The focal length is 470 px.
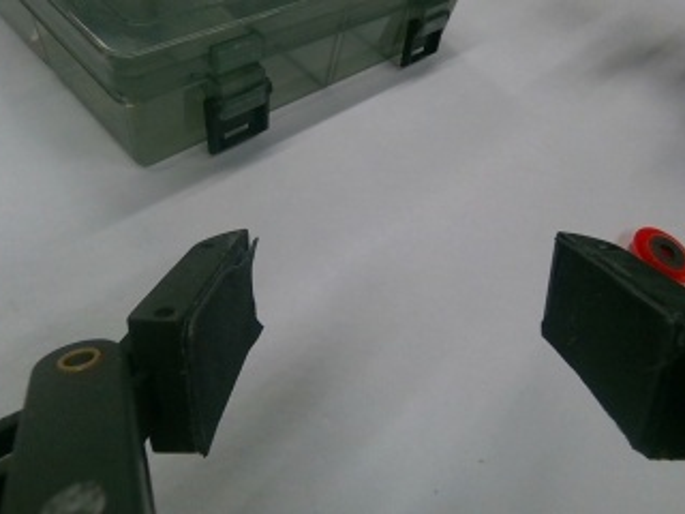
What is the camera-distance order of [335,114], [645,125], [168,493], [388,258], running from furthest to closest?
1. [645,125]
2. [335,114]
3. [388,258]
4. [168,493]

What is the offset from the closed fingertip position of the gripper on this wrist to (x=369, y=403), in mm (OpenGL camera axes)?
(-4, -44, -33)

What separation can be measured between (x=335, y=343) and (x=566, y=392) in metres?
0.084

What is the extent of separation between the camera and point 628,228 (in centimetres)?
21.5

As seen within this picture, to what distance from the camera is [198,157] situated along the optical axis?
0.602 ft

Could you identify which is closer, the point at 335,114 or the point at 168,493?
the point at 168,493

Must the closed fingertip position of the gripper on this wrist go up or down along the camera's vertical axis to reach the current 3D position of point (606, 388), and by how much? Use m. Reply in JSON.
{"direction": "down", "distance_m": 0.022}

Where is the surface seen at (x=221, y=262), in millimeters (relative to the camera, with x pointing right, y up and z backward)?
(-22, -1, -85)

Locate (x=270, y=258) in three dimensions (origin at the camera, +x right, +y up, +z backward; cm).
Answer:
(-2.5, 0.0, -16.5)

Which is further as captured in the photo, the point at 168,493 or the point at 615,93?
the point at 615,93

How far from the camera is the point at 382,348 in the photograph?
15.5 centimetres

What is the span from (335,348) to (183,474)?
0.185 feet

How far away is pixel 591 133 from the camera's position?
25.2 cm

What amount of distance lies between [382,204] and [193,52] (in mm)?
88

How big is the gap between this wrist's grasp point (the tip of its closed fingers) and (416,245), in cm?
7.3

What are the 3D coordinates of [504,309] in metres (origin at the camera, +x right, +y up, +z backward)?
(0.061, -0.020, -0.174)

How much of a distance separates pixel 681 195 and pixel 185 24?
0.862ft

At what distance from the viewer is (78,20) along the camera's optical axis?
14.1 centimetres

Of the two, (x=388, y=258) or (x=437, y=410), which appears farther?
(x=388, y=258)

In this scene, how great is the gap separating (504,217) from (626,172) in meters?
0.091

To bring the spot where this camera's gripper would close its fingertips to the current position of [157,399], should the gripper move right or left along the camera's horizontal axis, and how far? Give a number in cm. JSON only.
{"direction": "left", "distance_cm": 3.9}

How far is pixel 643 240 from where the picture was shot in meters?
0.198

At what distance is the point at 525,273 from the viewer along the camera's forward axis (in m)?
0.186

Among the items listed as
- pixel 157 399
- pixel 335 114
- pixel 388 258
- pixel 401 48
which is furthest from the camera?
pixel 401 48

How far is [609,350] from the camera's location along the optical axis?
0.081 metres

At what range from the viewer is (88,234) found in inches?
6.13

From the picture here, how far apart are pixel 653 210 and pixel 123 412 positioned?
25.3cm
